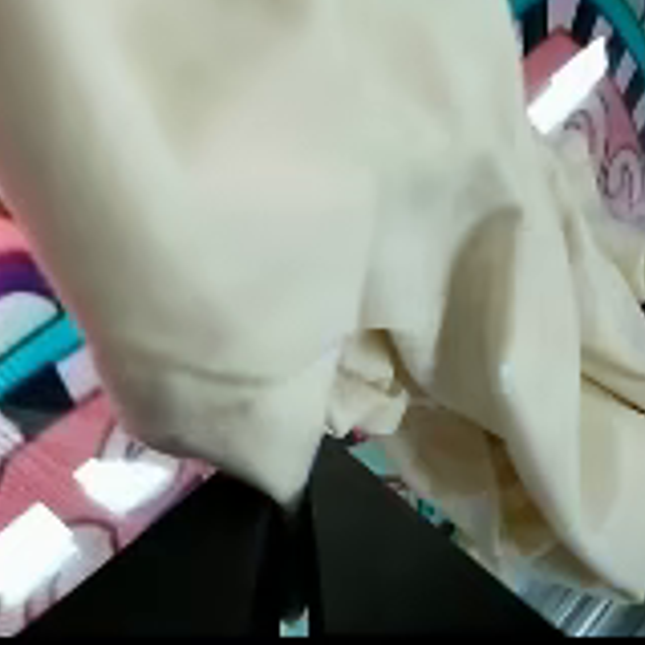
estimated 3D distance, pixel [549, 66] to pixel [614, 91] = 0.06m
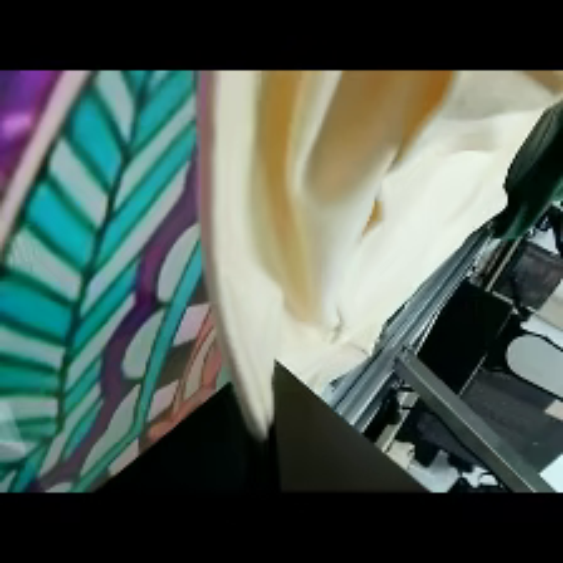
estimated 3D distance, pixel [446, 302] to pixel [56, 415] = 0.59m
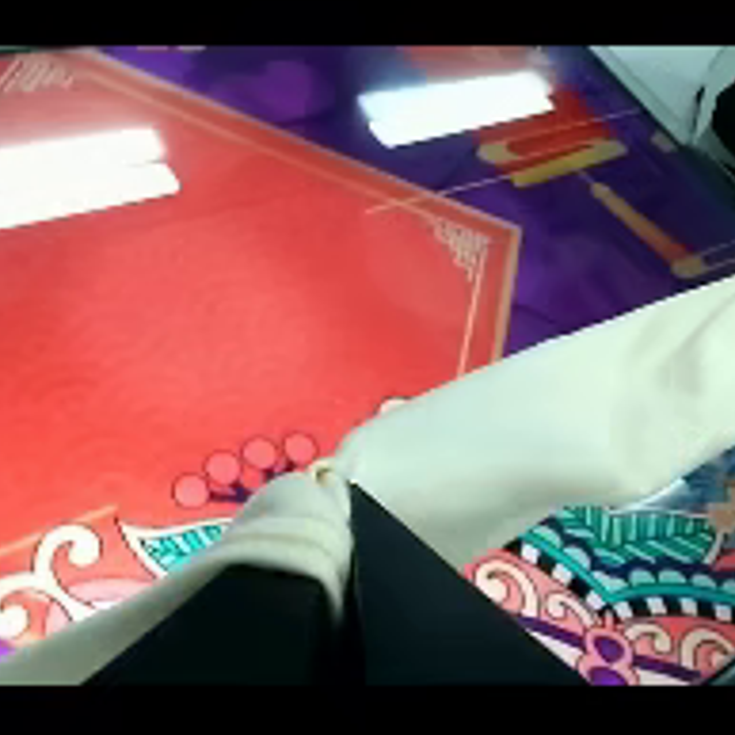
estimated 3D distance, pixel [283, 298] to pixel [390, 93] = 0.37m
